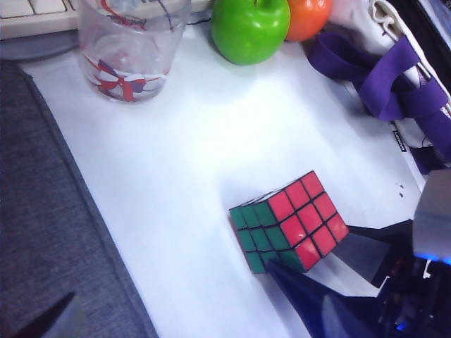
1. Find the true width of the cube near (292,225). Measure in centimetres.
It measures about 5.8 cm.
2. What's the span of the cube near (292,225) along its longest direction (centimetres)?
Probably 8.2 cm.
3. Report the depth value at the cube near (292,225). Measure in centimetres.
22.6 cm, roughly.
